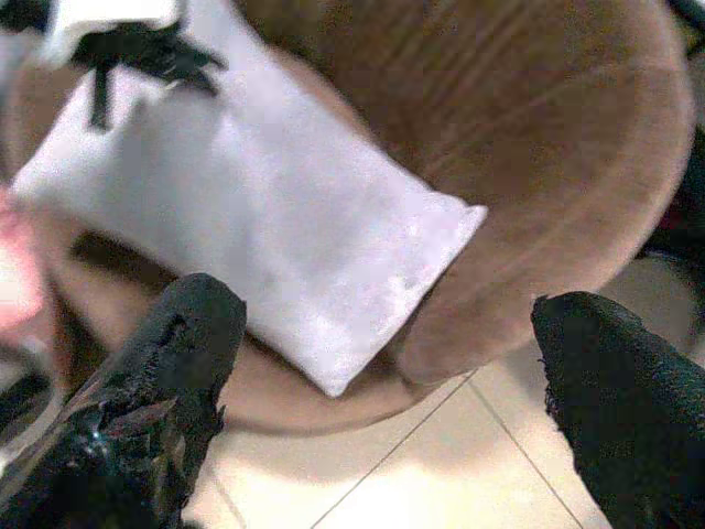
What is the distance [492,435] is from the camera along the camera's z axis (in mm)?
976

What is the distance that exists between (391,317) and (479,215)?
0.15m

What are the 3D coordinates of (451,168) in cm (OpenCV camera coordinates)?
(14.1, -13.0, 62.6)

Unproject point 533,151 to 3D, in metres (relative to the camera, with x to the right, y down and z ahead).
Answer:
(0.207, -0.123, 0.504)

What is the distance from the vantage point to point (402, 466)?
888 millimetres

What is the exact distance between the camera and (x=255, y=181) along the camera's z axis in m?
0.47

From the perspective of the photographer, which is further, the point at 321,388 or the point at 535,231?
the point at 321,388

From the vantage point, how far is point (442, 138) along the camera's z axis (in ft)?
2.12

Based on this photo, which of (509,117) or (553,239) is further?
(509,117)

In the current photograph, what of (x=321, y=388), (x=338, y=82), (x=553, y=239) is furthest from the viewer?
(x=338, y=82)

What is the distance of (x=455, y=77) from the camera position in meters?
0.61

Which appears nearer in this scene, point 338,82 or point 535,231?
point 535,231

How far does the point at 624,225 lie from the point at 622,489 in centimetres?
43.0

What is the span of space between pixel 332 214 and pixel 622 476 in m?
0.42

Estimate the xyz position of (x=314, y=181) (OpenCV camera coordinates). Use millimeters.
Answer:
(-39, -86, 484)

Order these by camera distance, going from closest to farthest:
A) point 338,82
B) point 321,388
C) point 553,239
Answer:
point 553,239, point 321,388, point 338,82

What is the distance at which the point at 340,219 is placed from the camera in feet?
1.59

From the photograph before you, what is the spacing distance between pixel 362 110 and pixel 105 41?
17.93 inches

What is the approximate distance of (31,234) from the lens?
52.4cm

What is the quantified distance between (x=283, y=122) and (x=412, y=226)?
0.18 metres

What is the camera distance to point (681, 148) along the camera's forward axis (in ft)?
1.53

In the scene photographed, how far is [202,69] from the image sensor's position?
1.488 ft

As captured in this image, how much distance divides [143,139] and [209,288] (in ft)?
1.39
